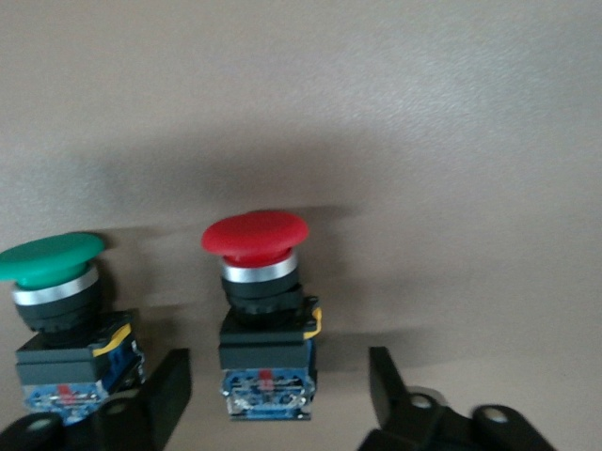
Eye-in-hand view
Question: Sideways distance, fingertips to the red button near (259, 311)?
Answer: left: 6 mm

Question: how far to strafe and how far to raise or lower to aim at the green button near (59, 320)
Answer: left: 83 mm and up: 27 mm

Question: you need to point at the red button near (259, 311) - up or down in your camera picture?
Answer: up

